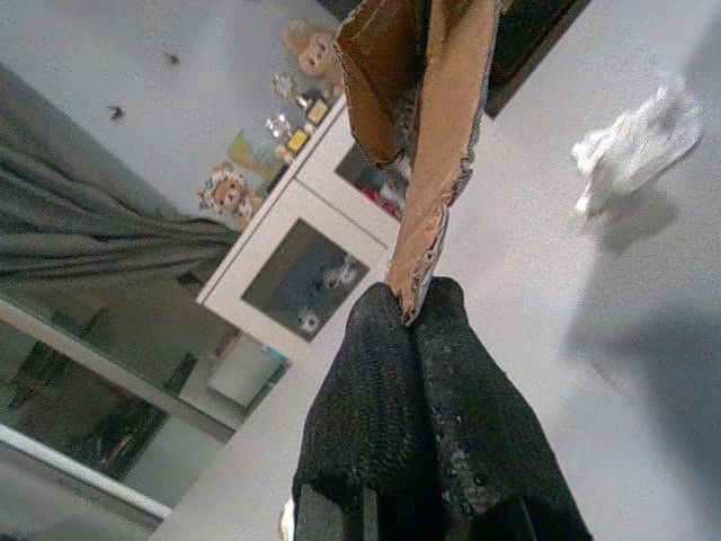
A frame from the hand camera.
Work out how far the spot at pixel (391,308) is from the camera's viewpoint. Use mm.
82 mm
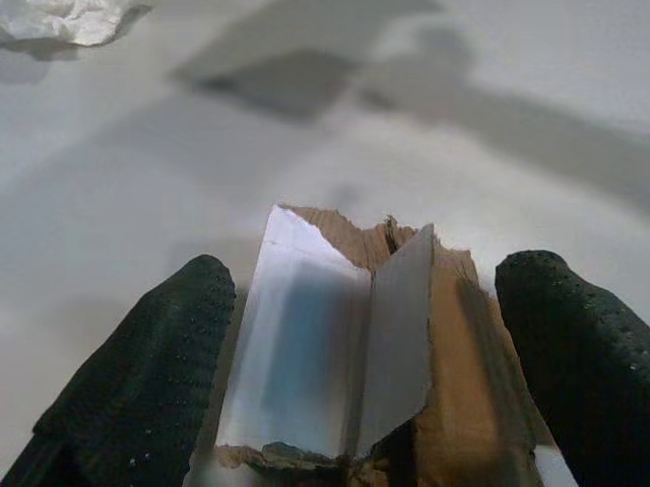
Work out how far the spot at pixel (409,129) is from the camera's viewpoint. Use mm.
187 mm
